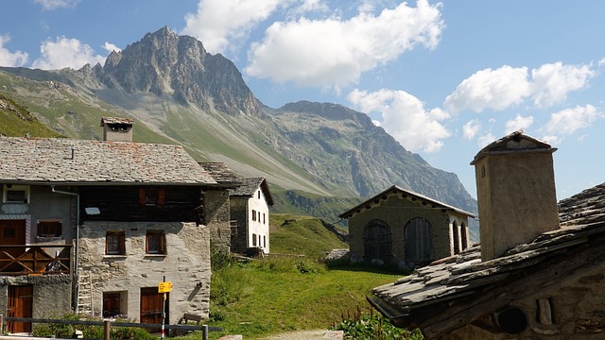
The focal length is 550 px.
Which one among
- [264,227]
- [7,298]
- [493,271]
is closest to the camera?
[493,271]

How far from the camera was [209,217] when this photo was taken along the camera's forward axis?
133 ft

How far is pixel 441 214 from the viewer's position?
37.3 metres

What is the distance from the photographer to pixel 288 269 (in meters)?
35.3

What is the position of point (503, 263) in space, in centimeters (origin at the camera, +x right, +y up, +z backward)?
(261, -122, -712)

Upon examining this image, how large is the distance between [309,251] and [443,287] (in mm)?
65741

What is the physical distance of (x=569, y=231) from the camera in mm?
7258

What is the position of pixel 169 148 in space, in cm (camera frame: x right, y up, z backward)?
(-759, 122, -3138)

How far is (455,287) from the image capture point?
716 centimetres

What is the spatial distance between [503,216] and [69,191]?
2243cm

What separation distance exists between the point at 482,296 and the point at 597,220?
6.01 feet

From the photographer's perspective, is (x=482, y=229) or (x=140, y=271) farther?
(x=140, y=271)

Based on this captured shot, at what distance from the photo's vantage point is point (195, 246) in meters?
27.4

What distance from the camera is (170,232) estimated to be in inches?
1064

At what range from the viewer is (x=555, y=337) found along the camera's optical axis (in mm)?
7121

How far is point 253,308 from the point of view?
1048 inches

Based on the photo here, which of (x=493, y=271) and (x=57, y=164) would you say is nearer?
(x=493, y=271)

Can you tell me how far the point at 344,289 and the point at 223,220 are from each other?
48.5ft

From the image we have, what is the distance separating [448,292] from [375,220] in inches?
1246

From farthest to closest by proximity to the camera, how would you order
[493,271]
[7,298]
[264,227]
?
[264,227] > [7,298] > [493,271]

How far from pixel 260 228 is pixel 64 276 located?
103ft

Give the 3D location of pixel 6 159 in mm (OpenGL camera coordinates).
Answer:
(-14122, 518, -26156)

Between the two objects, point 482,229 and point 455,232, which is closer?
point 482,229
